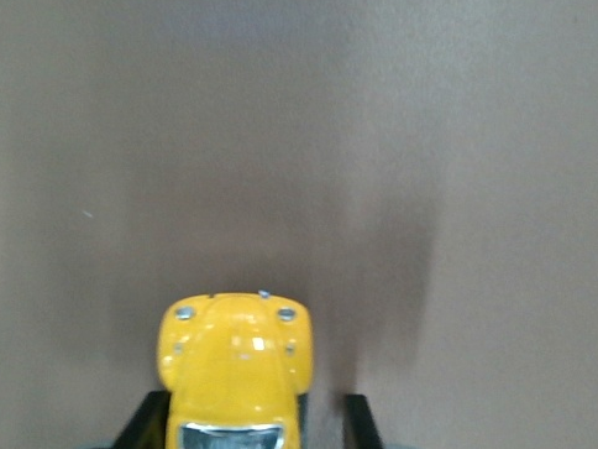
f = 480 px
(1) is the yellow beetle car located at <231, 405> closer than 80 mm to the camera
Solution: No
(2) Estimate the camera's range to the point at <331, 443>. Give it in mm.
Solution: 159 mm
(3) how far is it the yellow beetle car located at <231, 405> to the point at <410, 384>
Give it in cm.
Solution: 6.7 cm
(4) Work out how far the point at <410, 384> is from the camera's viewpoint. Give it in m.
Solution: 0.158 m
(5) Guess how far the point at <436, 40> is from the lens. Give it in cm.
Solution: 15.5 cm
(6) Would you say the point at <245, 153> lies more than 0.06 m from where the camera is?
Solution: Yes
